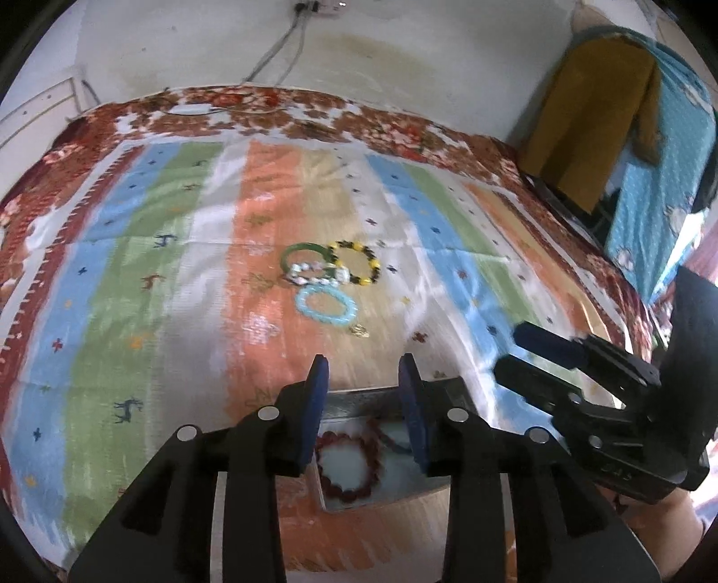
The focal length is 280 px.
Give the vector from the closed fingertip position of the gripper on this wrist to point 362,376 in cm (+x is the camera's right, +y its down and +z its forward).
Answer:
(-0.1, 4.8, 14.9)

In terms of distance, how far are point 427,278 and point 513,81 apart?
4.147 ft

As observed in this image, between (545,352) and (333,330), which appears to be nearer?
(545,352)

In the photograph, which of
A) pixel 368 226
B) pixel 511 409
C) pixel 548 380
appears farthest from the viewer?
pixel 368 226

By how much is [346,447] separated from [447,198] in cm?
64.9

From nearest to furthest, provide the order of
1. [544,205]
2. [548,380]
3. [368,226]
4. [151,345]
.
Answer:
[548,380] → [151,345] → [368,226] → [544,205]

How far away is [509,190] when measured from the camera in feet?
3.139

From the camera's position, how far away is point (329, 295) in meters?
0.344

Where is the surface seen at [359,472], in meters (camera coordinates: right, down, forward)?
(-0.004, 0.155, 0.208)

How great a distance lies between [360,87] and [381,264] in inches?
34.85

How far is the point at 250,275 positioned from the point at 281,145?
449 millimetres

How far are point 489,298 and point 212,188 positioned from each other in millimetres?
532

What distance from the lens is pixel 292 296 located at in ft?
1.062

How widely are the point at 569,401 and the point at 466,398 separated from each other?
5.07 inches

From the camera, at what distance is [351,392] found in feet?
0.647

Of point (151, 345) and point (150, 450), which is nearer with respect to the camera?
point (150, 450)

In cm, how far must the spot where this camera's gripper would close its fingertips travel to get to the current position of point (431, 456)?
7.1

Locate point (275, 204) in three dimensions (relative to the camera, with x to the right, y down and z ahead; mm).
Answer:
(-150, -157, 434)

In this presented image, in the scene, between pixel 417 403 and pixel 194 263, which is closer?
pixel 417 403

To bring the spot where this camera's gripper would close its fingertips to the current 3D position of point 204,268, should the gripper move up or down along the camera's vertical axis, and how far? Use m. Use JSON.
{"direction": "up", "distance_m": 0.069}

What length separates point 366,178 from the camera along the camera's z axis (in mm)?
595

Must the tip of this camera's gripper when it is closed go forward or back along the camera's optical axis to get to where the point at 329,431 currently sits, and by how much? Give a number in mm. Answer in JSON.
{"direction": "forward", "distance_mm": 95}

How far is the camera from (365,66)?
2.553ft

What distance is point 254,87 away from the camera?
2.383 feet

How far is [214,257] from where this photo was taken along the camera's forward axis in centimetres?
32.2

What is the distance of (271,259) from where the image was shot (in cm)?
35.3

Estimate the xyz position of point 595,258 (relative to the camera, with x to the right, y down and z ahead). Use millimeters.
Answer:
(873, -142, 761)
